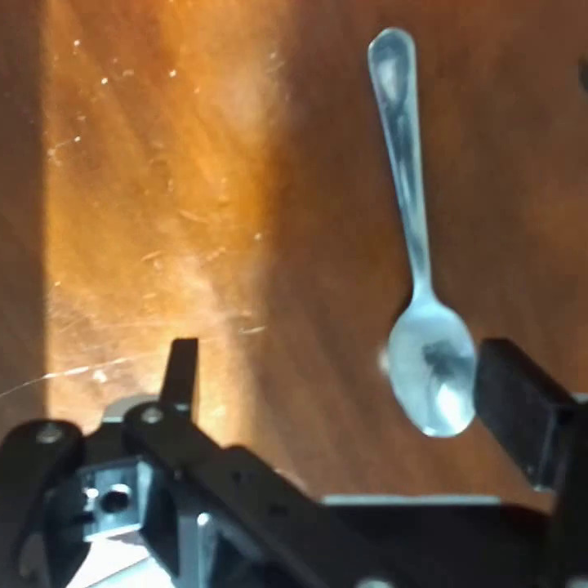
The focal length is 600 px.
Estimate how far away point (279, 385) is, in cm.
22.1
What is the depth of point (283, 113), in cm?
18.8
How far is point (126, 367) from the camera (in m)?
0.219
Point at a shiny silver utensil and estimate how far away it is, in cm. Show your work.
Location: (430, 352)
Edge pixels: (412, 39), (434, 436)
Apparent size = sqrt((434 - 412)^2 + (436 - 39)^2) = 398 px
Real size ≈ 12.9 cm
Distance from the camera = focal length * real size / apparent size = 600 * 12.9 / 398 = 19.4 cm
